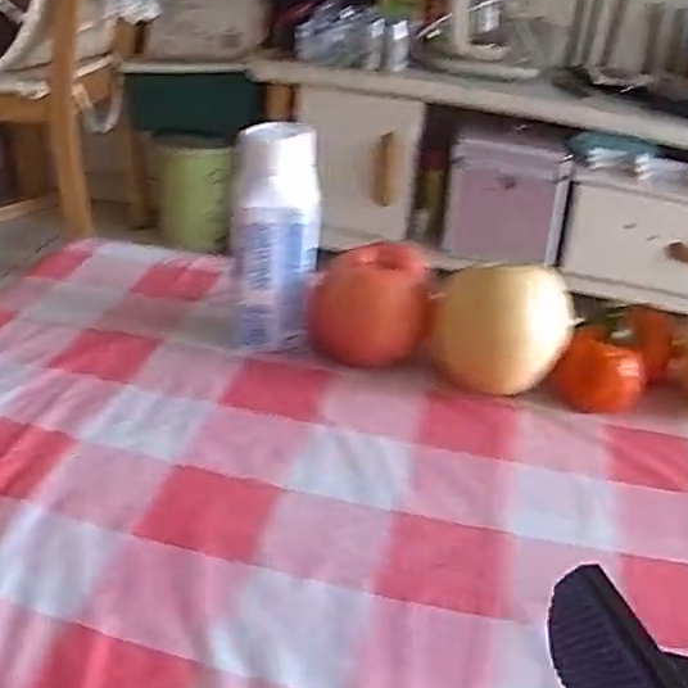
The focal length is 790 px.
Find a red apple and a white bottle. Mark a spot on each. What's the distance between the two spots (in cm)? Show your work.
Red apple: at (370, 308), depth ≈ 44.7 cm
White bottle: at (277, 203), depth ≈ 43.5 cm
Offset in the image plane ≈ 7.9 cm
Depth offset = 44.7 - 43.5 = 1.2 cm
Straight-line distance = sqrt(offset in the image plane^2 + depth offset^2) = sqrt(7.9^2 + 1.2^2) = 8.0 cm
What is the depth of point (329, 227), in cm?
155.8
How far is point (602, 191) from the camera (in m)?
1.34
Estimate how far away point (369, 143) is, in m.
1.45
